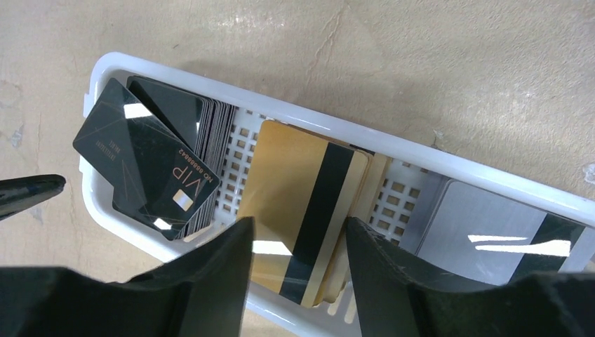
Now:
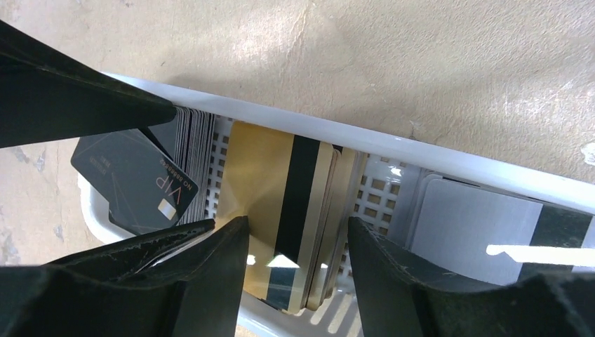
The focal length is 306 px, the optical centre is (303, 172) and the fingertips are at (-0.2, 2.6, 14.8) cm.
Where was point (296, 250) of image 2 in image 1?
[318, 245]
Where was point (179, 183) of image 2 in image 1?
[199, 175]
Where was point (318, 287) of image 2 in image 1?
[335, 281]
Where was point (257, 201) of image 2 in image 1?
[283, 197]
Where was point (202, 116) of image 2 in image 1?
[224, 107]
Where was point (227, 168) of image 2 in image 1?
[253, 163]
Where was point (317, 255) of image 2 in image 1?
[336, 251]
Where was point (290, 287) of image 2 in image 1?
[306, 281]
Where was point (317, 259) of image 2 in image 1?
[336, 254]
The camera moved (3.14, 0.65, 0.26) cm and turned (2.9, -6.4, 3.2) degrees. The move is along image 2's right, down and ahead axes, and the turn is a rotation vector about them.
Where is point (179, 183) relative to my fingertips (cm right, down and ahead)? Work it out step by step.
Same point in image 1: (199, 175)
Lens distortion: small
Corrected for the turn = (199, 175) rotated by (-2.9, 6.4, -3.2) degrees = (236, 195)
Shift in x = 236 − 179 = 57 px
Pixels from centre = 236 − 303 = -67 px
Depth = (focal length × move right − pixels from centre × move ahead) / shift = (306 × 3.14 − (-67) × 0.26) / 57 = (960.84 − (-17.42)) / 57 = 978.26 / 57 = 17.2 cm
Right of the camera = (x − centre x) × depth / focal length = (179 − 303) × 17.2 / 306 = -7.0 cm
Down from the camera = (y − centre y) × depth / focal length = (183 − 172) × 17.2 / 306 = 0.6 cm
From the fingertips = (right, down, depth) − fingertips = (-7.0, 0.6, 17.2) − (-0.2, 2.6, 14.8) = (-6.8, -2.0, 2.4) cm
Is that point where the fingertips would close? no
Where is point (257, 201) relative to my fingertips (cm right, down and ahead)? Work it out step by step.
Same point in image 1: (283, 197)
Lens distortion: small
Corrected for the turn = (283, 197) rotated by (-2.9, 6.4, -3.2) degrees = (319, 213)
Shift in x = 319 − 257 = 62 px
Pixels from centre = 319 − 303 = 16 px
Depth = (focal length × move right − pixels from centre × move ahead) / shift = (306 × 3.14 − 16 × 0.26) / 62 = (960.84 − 4.16) / 62 = 956.68 / 62 = 15.4 cm
Right of the camera = (x − centre x) × depth / focal length = (257 − 303) × 15.4 / 306 = -2.3 cm
Down from the camera = (y − centre y) × depth / focal length = (201 − 172) × 15.4 / 306 = 1.5 cm
From the fingertips = (right, down, depth) − fingertips = (-2.3, 1.5, 15.4) − (-0.2, 2.6, 14.8) = (-2.1, -1.1, 0.6) cm
Is that point where the fingertips would close? maybe
